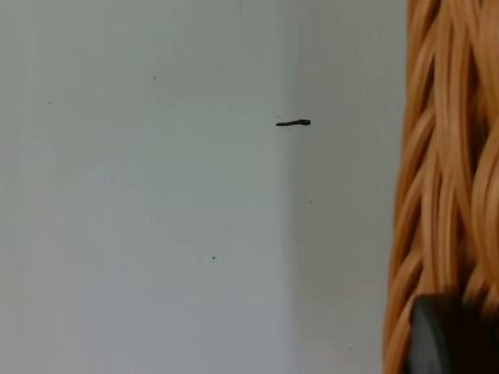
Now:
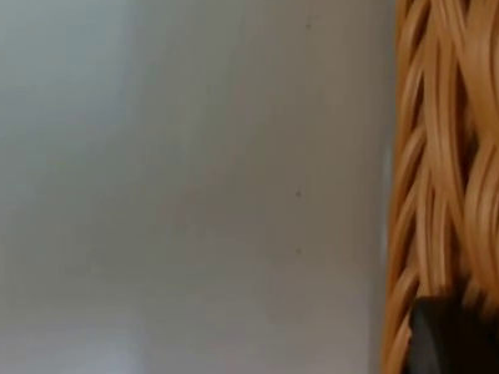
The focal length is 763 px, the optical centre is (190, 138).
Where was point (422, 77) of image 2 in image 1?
moved
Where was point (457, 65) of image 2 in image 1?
moved
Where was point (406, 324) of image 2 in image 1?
on the gripper
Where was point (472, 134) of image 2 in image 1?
moved
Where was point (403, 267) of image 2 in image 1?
moved
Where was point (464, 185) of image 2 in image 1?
moved
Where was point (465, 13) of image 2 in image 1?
moved
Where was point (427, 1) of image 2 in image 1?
moved
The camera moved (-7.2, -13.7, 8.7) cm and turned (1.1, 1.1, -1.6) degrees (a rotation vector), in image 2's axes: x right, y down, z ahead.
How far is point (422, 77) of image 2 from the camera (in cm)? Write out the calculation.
In image 1: it moved, so can't triangulate
Depth ~ 12.5 cm
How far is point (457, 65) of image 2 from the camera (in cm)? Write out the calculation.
In image 1: it moved, so can't triangulate
Depth ~ 11.6 cm
